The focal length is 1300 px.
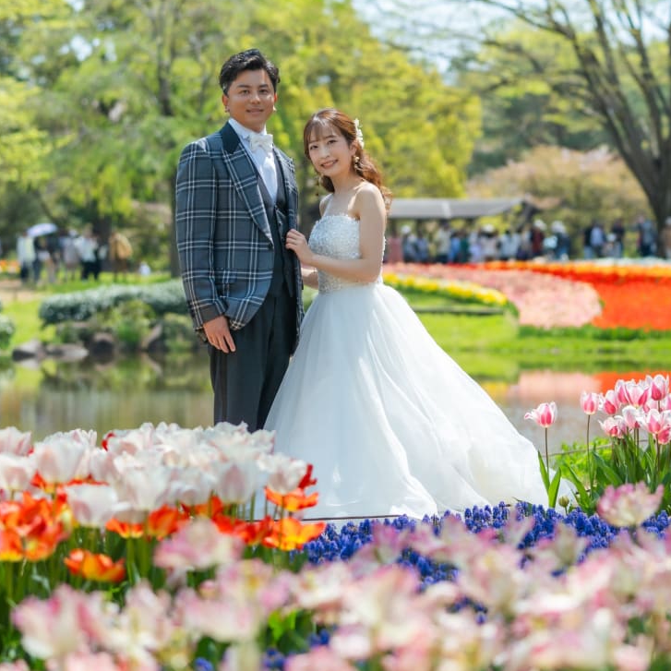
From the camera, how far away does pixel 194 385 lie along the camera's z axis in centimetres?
1373

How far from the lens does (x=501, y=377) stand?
13094mm

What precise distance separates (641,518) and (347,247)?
289 cm

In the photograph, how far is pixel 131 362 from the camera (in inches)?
687

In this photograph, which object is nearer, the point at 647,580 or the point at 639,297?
the point at 647,580

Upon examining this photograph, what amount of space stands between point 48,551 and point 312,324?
9.56 ft

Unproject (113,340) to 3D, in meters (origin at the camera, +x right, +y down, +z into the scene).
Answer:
(-3.31, 0.07, 19.21)

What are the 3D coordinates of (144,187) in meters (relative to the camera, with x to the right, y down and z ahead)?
(-5.09, -3.93, 34.34)

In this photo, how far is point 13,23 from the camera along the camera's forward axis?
42186 millimetres

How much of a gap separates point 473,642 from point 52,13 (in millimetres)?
32000

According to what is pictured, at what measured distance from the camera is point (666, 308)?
700 inches

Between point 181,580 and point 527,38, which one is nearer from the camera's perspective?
point 181,580

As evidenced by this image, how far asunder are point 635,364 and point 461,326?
13.2 feet

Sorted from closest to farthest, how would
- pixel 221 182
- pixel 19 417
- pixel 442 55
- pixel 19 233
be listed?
pixel 221 182 < pixel 19 417 < pixel 442 55 < pixel 19 233

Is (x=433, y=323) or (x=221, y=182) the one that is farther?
(x=433, y=323)

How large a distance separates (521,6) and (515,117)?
1124 inches

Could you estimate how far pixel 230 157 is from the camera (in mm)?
5187

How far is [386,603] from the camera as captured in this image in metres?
1.95

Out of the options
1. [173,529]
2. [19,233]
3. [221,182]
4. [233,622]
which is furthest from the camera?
[19,233]

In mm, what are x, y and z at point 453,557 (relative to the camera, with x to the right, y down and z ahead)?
(208, 393, 2309)

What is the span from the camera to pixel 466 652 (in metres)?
2.03

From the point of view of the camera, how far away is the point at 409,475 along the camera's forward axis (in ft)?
17.1

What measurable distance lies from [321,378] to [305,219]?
93.5 ft
